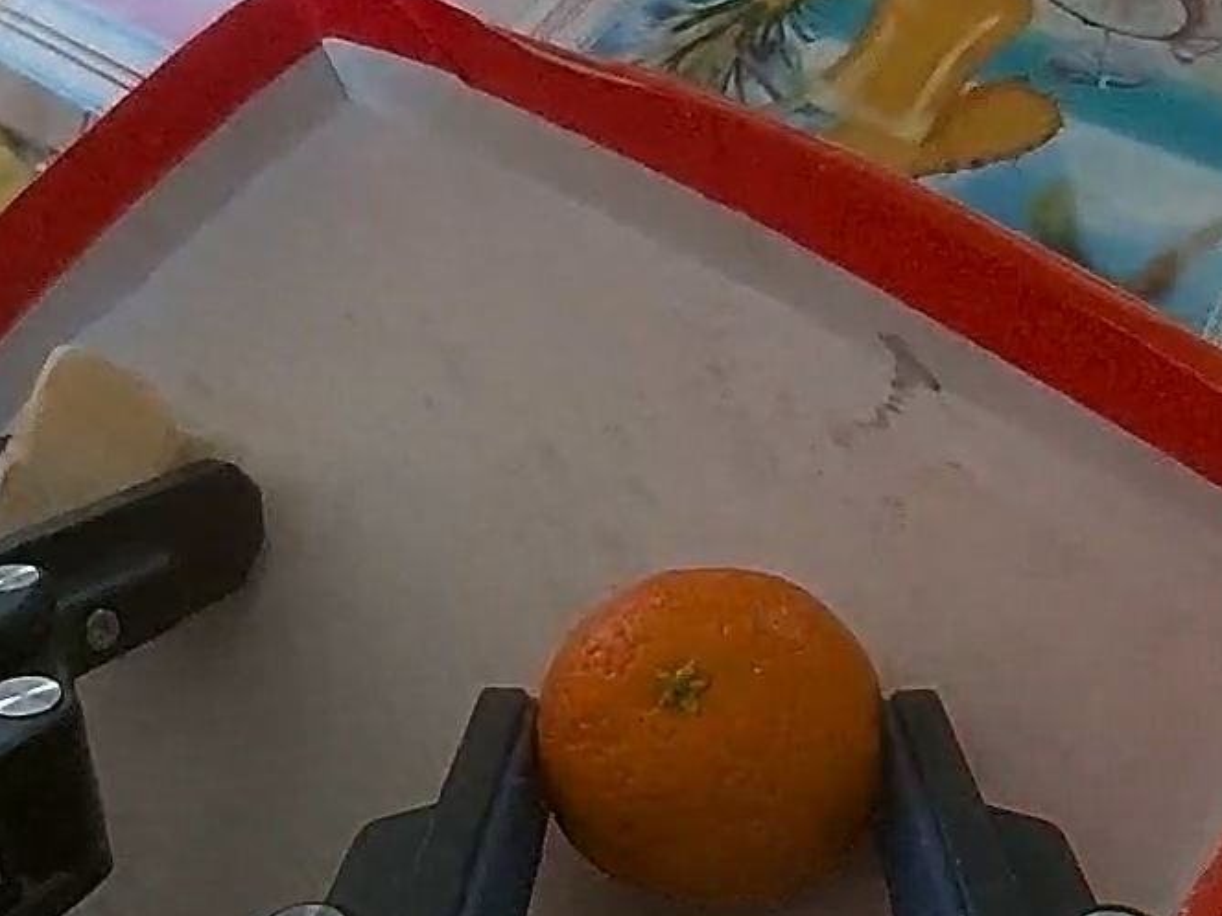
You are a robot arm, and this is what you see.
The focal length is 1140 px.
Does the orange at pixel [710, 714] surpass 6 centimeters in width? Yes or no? no
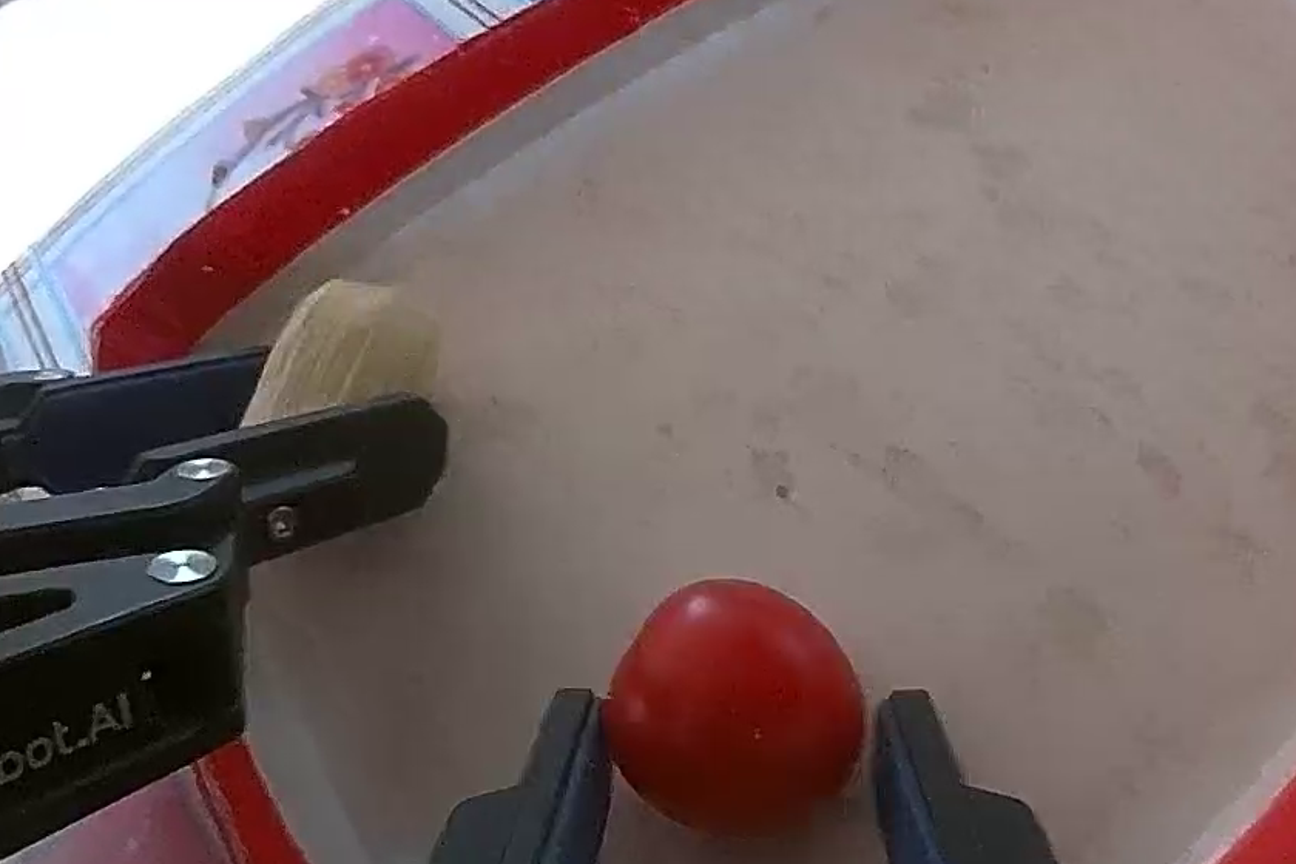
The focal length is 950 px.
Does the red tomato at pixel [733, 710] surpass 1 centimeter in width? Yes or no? yes
